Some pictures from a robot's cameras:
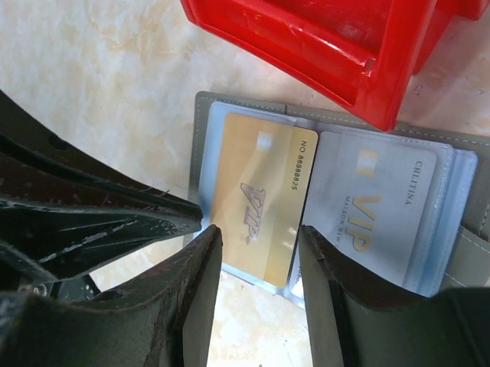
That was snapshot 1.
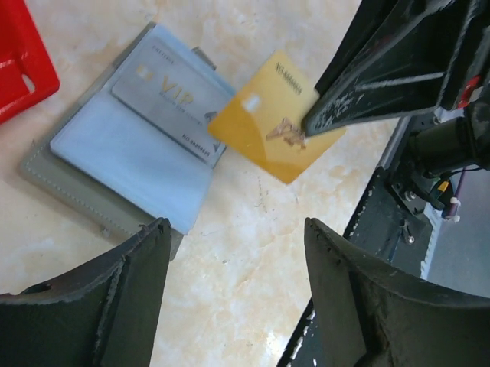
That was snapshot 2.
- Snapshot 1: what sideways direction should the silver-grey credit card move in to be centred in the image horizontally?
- Left.
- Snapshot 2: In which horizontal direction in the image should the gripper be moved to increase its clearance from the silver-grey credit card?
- Right.
